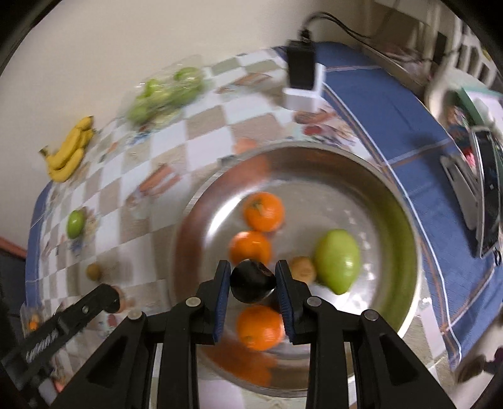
Q: Were the photo reflected across its vertical midline, where would the steel bowl at column 405, row 226 end up, left or right?
A: Left.
Q: Cutting a taut straight cable from the camera to each object, which object, the green mango at column 338, row 260 or the white block at column 301, row 100, gets the shorter cable?
A: The green mango.
Q: Is the strip of image to the left of the steel bowl at column 405, row 226 narrower than the strip to its right?
A: No.
